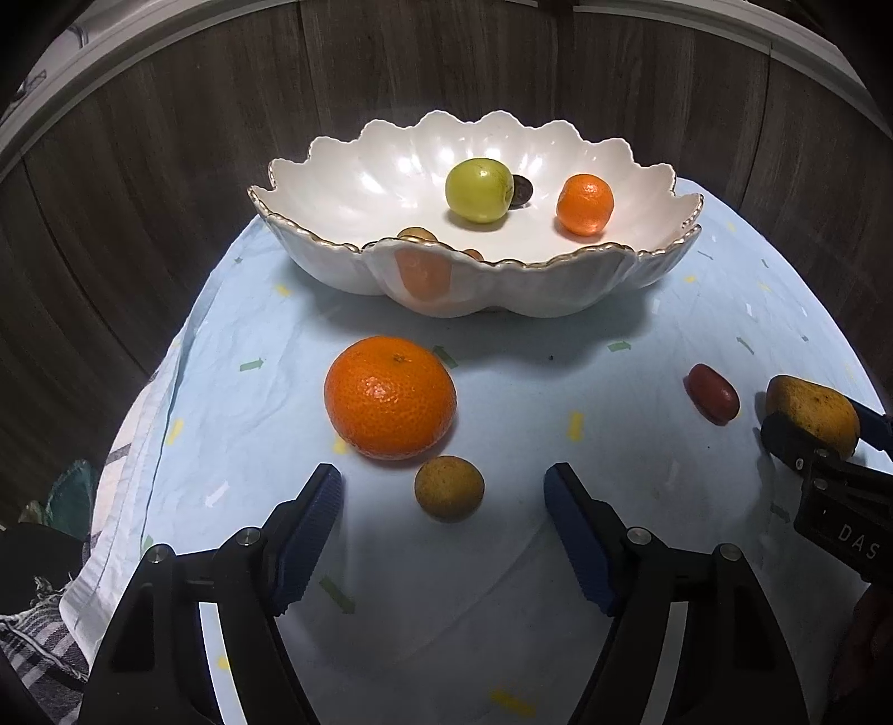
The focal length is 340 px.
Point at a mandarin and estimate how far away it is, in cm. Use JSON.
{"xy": [389, 391], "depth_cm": 10.6}
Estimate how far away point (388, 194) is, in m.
0.26
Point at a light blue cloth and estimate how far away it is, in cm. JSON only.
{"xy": [469, 610], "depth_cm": 9.3}
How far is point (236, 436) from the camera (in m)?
0.14
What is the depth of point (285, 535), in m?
0.07
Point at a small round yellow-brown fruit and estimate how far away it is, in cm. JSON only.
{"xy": [447, 482], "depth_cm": 10.6}
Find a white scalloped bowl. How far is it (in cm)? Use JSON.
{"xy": [336, 209], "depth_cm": 22.6}
